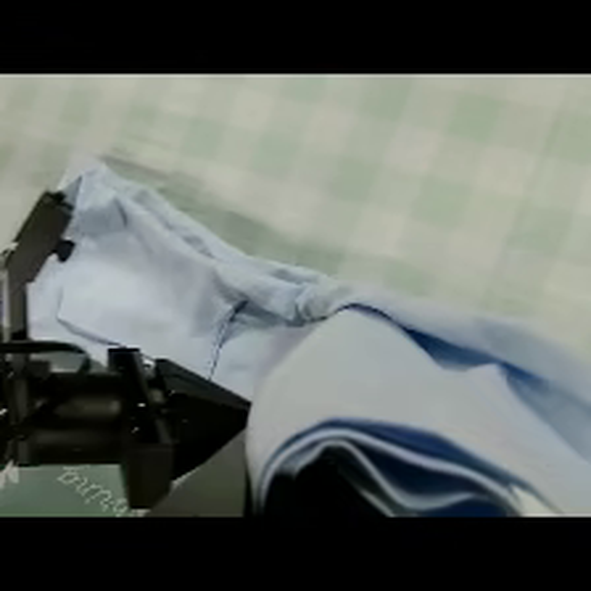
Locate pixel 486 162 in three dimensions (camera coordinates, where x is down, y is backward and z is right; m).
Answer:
(-0.137, -0.499, 0.190)

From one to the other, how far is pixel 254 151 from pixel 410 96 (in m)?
0.146

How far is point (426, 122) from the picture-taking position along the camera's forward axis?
522 millimetres

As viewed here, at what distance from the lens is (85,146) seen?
24.59 inches

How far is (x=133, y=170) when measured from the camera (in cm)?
60.1

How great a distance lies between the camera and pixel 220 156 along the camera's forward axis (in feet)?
1.881

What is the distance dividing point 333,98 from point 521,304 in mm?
245

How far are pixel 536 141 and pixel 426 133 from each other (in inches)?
3.45

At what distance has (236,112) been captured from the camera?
0.578 m

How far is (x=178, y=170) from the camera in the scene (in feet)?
1.916

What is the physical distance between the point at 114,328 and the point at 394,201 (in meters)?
0.267

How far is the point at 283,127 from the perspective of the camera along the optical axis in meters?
0.561

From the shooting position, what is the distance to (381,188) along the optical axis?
0.524 meters

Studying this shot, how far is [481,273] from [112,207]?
324 millimetres

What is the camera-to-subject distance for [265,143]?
56.3 centimetres

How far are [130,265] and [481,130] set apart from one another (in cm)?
32.2

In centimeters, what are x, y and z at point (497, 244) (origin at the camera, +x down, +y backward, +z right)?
(-6.8, -48.4, 19.3)

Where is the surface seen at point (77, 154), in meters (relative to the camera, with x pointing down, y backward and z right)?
(-0.180, -0.625, -0.184)
